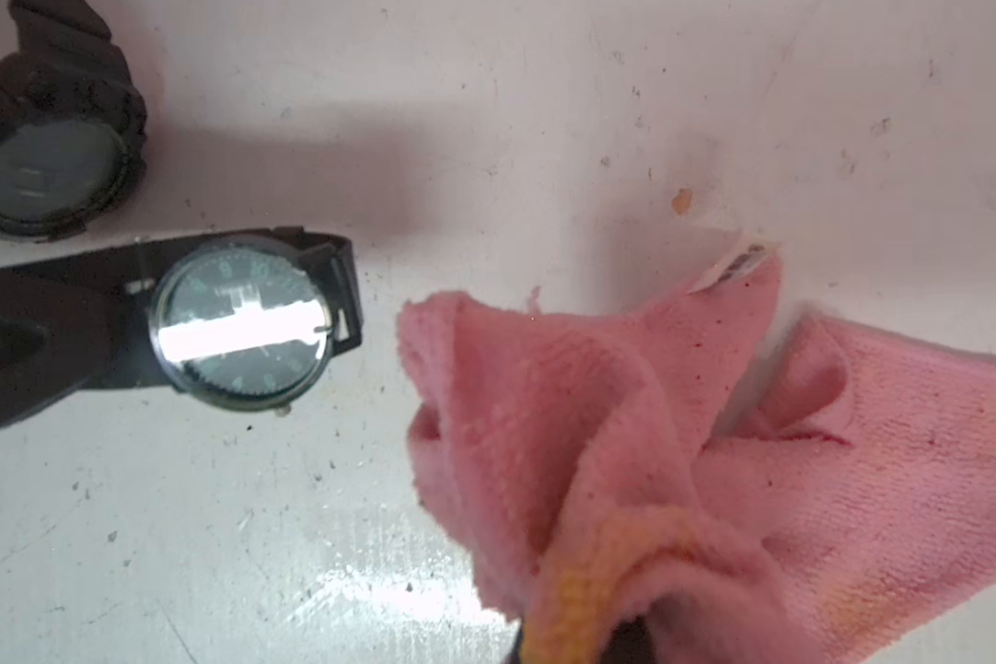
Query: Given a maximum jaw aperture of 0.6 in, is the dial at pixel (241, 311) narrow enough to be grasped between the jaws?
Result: no
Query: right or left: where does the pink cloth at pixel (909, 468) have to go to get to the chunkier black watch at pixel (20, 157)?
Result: left
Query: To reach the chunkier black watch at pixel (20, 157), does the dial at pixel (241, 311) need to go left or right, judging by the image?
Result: left
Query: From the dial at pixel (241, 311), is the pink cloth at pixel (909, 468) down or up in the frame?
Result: down
